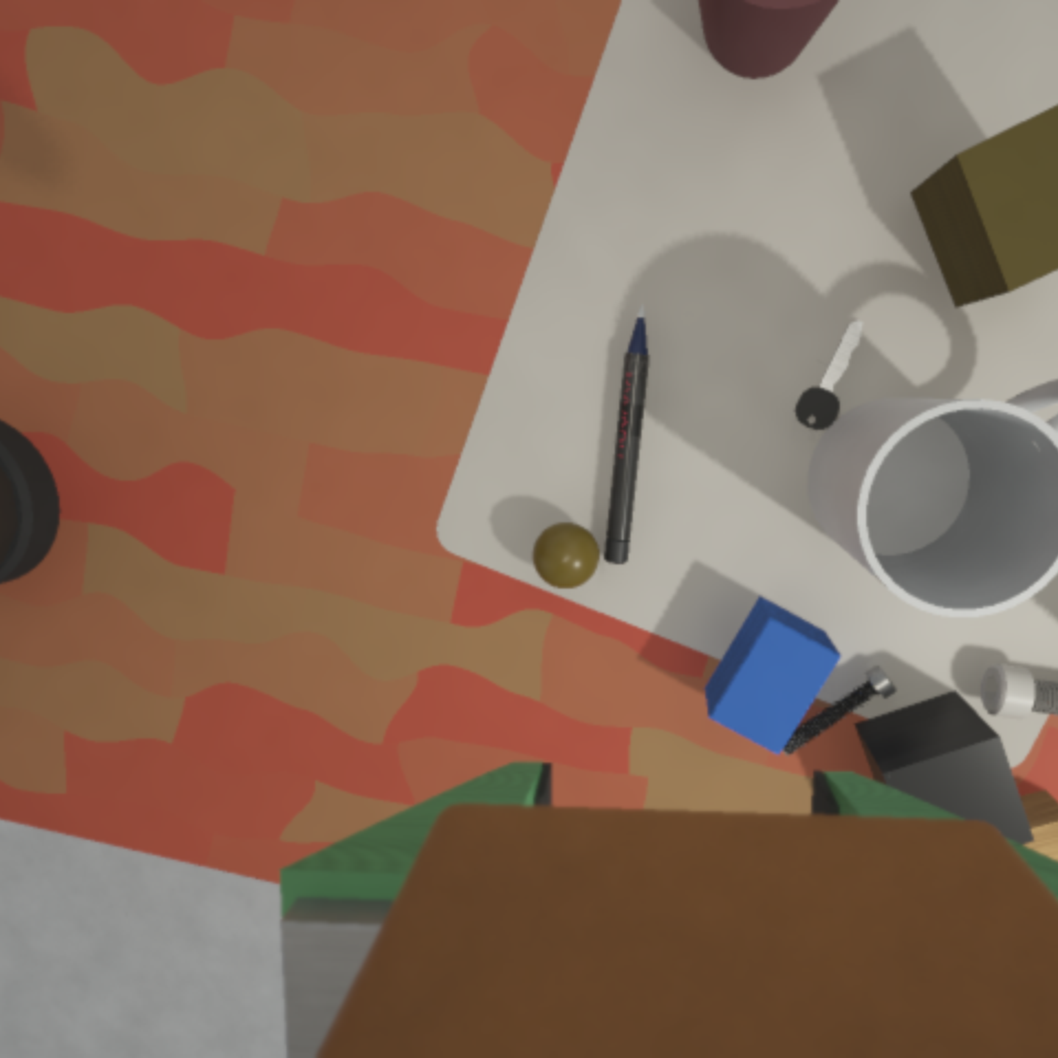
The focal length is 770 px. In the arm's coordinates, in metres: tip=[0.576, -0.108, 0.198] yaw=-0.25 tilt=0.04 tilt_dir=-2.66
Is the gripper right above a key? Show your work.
Key: at (823, 395)
Going straight down, the gripper lands at: (672, 555)
Error right in the image ≈ 0.068 m
Error up in the image ≈ 0.079 m
Image right, in the arm's axes = (cos(yaw), sin(yaw)) = (cos(-0.25), sin(-0.25)) = (0.969, -0.247)
Image up, in the arm's axes = (-sin(yaw), cos(yaw)) = (0.247, 0.969)
Move = error right × image right + error up × image up = 0.068 × (0.969, -0.247) + 0.079 × (0.247, 0.969) = (0.085, 0.060) m
Target = tip + move = (0.576, -0.108) + (0.085, 0.060) = (0.661, -0.048) m
Length of the move = √(0.085² + 0.060²) = 0.104 m
Lined up (within 0.02 m)? 0.104 ≥ 0.02, so no
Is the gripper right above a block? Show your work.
Block: at (770, 675)
Going straight down, the gripper lands at: (672, 555)
Error right in the image ≈ 0.046 m
Error up in the image ≈ -0.045 m
Image right, in the arm's axes = (cos(yaw), sin(yaw)) = (cos(-0.25), sin(-0.25)) = (0.969, -0.247)
Image up, in the arm's axes = (-sin(yaw), cos(yaw)) = (0.247, 0.969)
Move = error right × image right + error up × image up = 0.046 × (0.969, -0.247) + (-0.045) × (0.247, 0.969) = (0.033, -0.055) m
Target = tip + move = (0.576, -0.108) + (0.033, -0.055) = (0.609, -0.163) m
Length of the move = √(0.033² + (-0.055)²) = 0.064 m
Lined up (within 0.02 m)? 0.064 ≥ 0.02, so no
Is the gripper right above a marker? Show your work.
Marker: at (627, 446)
Going straight down, the gripper lands at: (672, 555)
Error right in the image ≈ -0.023 m
Error up in the image ≈ 0.054 m
Image right, in the arm's axes = (cos(yaw), sin(yaw)) = (cos(-0.25), sin(-0.25)) = (0.969, -0.247)
Image up, in the arm's axes = (-sin(yaw), cos(yaw)) = (0.247, 0.969)
Move = error right × image right + error up × image up = -0.023 × (0.969, -0.247) + 0.054 × (0.247, 0.969) = (-0.009, 0.058) m
Target = tip + move = (0.576, -0.108) + (-0.009, 0.058) = (0.567, -0.050) m
Length of the move = √((-0.009)² + 0.058²) = 0.059 m
Lined up (within 0.02 m)? 0.059 ≥ 0.02, so no
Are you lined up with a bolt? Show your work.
Bolt: at (840, 708)
Going straight down, the gripper lands at: (672, 555)
Error right in the image ≈ 0.085 m
Error up in the image ≈ -0.071 m
Image right, in the arm's axes = (cos(yaw), sin(yaw)) = (cos(-0.25), sin(-0.25)) = (0.969, -0.247)
Image up, in the arm's axes = (-sin(yaw), cos(yaw)) = (0.247, 0.969)
Move = error right × image right + error up × image up = 0.085 × (0.969, -0.247) + (-0.071) × (0.247, 0.969) = (0.065, -0.090) m
Target = tip + move = (0.576, -0.108) + (0.065, -0.090) = (0.641, -0.198) m
Length of the move = √(0.065² + (-0.090)²) = 0.111 m
Lined up (within 0.02 m)? 0.111 ≥ 0.02, so no
